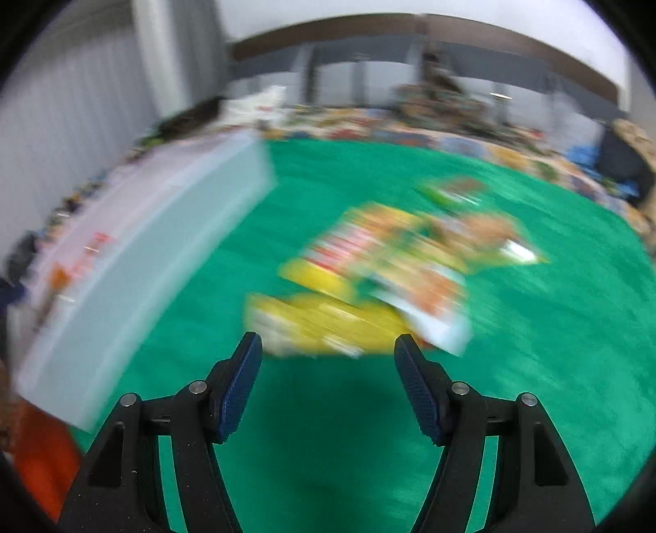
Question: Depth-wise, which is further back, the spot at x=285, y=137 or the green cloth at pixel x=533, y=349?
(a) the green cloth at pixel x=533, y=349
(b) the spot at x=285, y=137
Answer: b

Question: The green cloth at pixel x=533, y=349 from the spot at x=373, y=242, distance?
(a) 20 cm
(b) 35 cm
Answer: a

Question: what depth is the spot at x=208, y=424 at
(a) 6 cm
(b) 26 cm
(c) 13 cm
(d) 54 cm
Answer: a

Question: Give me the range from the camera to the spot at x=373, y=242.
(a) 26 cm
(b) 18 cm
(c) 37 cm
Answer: a

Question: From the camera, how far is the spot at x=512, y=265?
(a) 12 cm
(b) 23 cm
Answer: b

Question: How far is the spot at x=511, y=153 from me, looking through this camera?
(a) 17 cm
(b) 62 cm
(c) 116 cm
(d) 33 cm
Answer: b

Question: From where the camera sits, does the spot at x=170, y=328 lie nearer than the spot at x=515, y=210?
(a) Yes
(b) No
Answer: a

